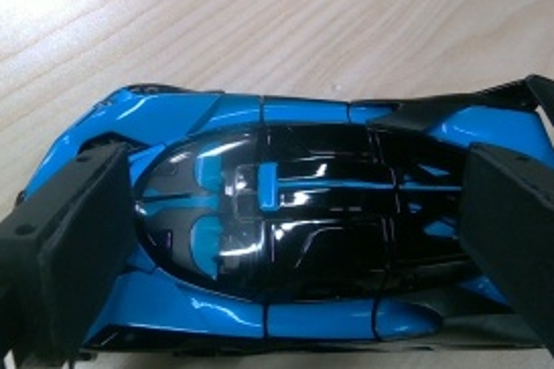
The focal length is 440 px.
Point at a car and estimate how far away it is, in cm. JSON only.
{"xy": [299, 256], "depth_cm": 9.4}
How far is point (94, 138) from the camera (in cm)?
11.0
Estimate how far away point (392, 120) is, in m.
0.106
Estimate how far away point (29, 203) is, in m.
0.068
